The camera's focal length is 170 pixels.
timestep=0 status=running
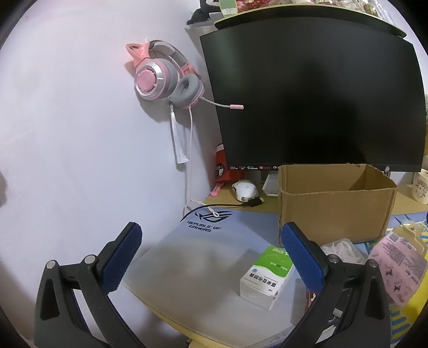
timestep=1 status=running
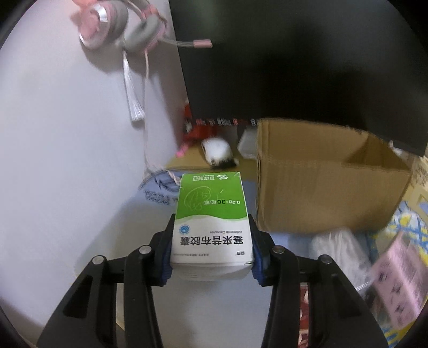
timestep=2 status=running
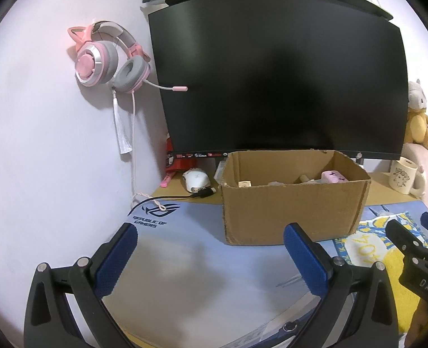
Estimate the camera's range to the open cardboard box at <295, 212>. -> 20.2 cm.
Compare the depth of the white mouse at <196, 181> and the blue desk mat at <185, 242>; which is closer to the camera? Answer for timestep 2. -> The blue desk mat.
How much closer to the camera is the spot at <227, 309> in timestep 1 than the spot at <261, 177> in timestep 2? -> 22.9 cm.
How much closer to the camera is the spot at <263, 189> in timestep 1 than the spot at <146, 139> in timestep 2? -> 32.0 cm.
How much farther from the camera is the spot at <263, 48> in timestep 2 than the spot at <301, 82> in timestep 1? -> 3.8 cm.
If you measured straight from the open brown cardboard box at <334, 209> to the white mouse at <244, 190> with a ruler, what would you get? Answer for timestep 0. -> 27.2 cm.
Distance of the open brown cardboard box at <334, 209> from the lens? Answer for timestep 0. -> 18.4 cm.
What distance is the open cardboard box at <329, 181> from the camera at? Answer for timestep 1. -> 12.1 cm.
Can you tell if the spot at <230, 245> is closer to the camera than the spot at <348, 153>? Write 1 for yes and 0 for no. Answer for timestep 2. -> 1
